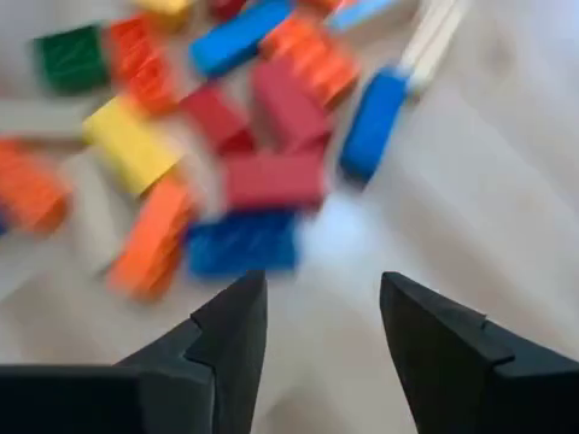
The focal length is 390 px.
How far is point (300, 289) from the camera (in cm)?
23.8
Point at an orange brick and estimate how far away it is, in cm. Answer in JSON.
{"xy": [7, 175], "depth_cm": 23.5}
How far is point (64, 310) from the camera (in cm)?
23.5
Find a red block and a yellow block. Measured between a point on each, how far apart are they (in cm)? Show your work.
Red block: at (224, 125), depth: about 24.0 cm
Yellow block: at (141, 154), depth: about 22.7 cm
Difference across the image: about 5.1 cm
Depth difference = 24.0 - 22.7 = 1.3 cm
Distance = sqrt(difference across the image^2 + depth difference^2) = sqrt(5.1^2 + 1.3^2) = 5.3 cm
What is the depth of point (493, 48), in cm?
27.6
